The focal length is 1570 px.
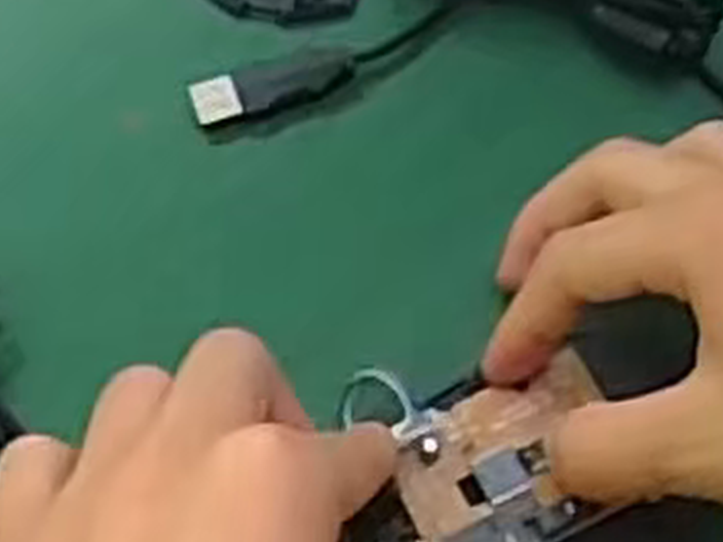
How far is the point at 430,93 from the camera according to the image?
0.473 metres

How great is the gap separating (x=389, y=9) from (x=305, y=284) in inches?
3.71

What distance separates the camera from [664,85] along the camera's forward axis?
1.546 ft

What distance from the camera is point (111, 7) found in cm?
48.5

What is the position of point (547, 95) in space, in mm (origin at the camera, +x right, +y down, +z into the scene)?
(56, -53, 473)

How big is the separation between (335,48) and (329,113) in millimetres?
20

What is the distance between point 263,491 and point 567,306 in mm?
106

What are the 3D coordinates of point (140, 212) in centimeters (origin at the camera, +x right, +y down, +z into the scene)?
(-6.3, -1.7, 45.7)

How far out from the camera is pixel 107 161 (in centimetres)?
46.3

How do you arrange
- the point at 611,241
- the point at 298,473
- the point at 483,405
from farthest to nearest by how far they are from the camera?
the point at 483,405
the point at 611,241
the point at 298,473

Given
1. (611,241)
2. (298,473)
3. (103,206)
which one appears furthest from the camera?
(103,206)

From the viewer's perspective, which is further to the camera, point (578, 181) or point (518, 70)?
point (518, 70)

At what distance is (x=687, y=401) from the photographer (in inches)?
13.92

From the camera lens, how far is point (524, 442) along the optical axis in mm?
407

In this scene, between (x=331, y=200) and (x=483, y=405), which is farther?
(x=331, y=200)

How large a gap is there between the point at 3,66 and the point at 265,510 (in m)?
0.217

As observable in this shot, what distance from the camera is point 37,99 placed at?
1.554 feet

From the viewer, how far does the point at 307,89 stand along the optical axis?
461 mm

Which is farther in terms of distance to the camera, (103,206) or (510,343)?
(103,206)

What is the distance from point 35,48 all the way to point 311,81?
8.6 centimetres

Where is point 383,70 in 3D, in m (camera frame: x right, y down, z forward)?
(0.007, -0.060, 0.475)

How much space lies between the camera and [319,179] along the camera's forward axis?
1.518ft

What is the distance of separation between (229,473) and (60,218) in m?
0.159
